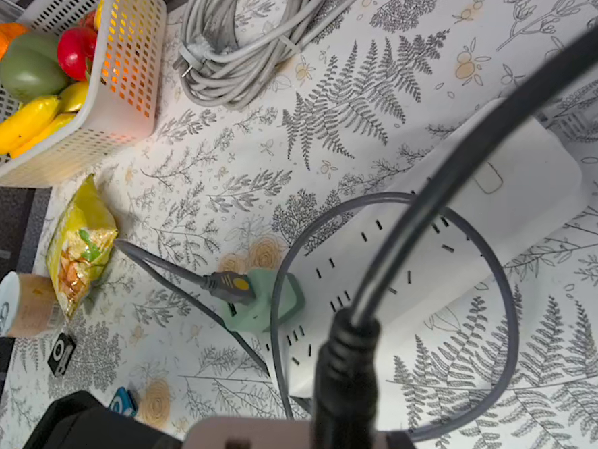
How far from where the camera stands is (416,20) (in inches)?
14.18

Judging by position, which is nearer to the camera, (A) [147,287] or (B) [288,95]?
(B) [288,95]

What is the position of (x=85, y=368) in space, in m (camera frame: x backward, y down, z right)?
(-0.524, 0.157, -0.251)

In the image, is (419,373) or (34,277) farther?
(34,277)

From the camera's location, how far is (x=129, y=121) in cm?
51.6

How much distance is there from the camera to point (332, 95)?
15.53 inches

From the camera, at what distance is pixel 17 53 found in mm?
580

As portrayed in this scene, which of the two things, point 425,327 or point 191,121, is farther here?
point 191,121

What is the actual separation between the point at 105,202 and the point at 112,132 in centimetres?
11.0

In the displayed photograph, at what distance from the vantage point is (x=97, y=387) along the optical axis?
1.647 ft

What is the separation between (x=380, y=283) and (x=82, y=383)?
1.795ft

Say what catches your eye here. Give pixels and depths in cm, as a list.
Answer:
- green plug [262, 287]: 29.3 cm
- can [25, 304]: 53.9 cm
- black lead [345, 412]: 7.1 cm

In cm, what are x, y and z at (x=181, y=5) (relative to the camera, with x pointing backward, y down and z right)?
(-62.1, -28.9, -16.7)

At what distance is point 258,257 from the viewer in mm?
402

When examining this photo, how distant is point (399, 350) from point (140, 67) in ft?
1.39

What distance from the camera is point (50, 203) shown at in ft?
2.27

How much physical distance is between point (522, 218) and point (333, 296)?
12.6cm

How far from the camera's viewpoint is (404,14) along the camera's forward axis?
36.9 cm
